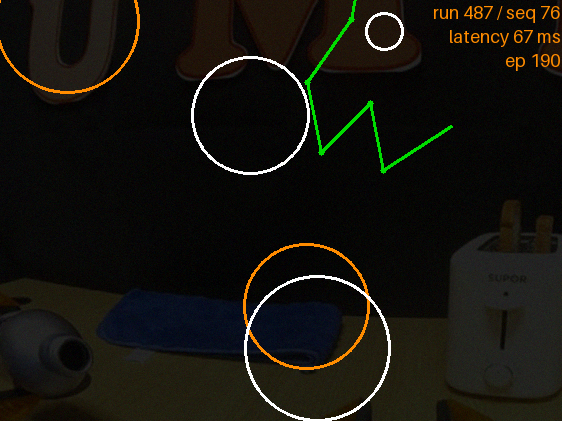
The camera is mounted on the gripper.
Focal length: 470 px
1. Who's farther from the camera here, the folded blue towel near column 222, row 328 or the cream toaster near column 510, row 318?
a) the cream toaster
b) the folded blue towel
b) the folded blue towel
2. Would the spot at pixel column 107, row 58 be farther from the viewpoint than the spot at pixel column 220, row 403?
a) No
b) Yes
b) Yes
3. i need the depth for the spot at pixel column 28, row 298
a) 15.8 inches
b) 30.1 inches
b) 30.1 inches
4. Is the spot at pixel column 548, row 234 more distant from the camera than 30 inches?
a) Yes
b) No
b) No
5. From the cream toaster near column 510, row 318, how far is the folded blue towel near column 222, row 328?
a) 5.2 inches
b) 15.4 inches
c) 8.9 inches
b) 15.4 inches
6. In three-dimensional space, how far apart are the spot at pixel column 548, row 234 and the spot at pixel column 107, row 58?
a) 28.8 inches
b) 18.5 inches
a) 28.8 inches
